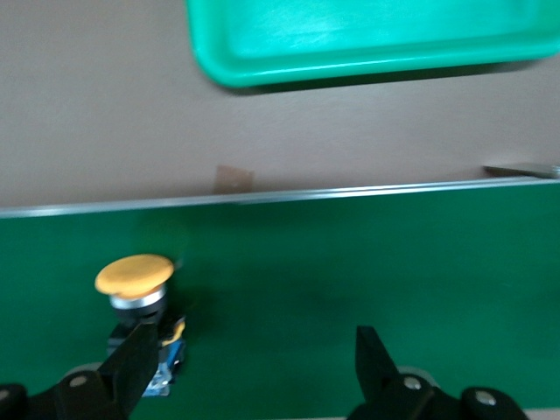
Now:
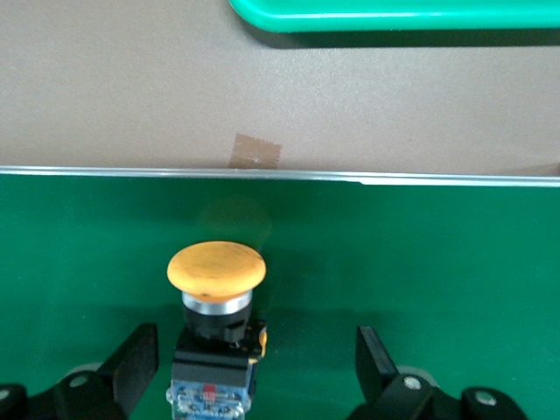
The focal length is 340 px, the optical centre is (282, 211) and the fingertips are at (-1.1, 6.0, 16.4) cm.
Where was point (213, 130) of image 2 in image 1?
[198, 164]
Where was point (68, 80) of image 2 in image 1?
[80, 135]
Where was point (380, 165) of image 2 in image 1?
[334, 181]
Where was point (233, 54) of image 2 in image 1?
[209, 104]
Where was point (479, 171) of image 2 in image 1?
[418, 180]
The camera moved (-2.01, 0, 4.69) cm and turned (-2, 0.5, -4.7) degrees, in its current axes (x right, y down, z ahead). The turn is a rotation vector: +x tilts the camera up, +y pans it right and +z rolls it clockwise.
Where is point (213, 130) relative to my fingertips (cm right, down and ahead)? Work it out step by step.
In image 1: (198, 164)
Lens distortion: small
Without the rotation = (198, 164) rotated by (2, -0.5, 4.7) degrees = (199, 145)
Disparity in y = 145 - 130 = 15 px
Pixels from centre = 145 - 211 = -66 px
Depth = (focal length × move down - pixels from centre × move ahead) / disparity = (340 × 0 - (-66) × 4.69) / 15 = (0 - (-309.54)) / 15 = 309.54 / 15 = 20.6 cm
Right of the camera = (x - centre x) × depth / focal length = (213 - 282) × 20.6 / 340 = -4.2 cm
Down from the camera = (y - centre y) × depth / focal length = (130 - 211) × 20.6 / 340 = -4.9 cm
From the fingertips = (right, down, depth) - fingertips = (-4.2, -4.9, 20.6) - (-1.1, 6.0, 16.4) = (-3.1, -10.9, 4.2) cm
Between the fingers? no
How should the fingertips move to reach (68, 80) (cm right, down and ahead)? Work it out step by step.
In image 1: (80, 135)
Lens distortion: small
Without the rotation = (80, 135) rotated by (2, -0.5, 4.7) degrees = (82, 105)
Disparity in y = 105 - 80 = 25 px
Pixels from centre = 105 - 211 = -106 px
Depth = (focal length × move down - pixels from centre × move ahead) / disparity = (340 × 0 - (-106) × 4.69) / 25 = (0 - (-497.14)) / 25 = 497.14 / 25 = 19.9 cm
Right of the camera ≈ -12.7 cm
Down from the camera ≈ -7.7 cm
From the fingertips = (right, down, depth) - fingertips = (-12.7, -7.7, 19.9) - (-1.1, 6.0, 16.4) = (-11.6, -13.7, 3.5) cm
Between the fingers? no
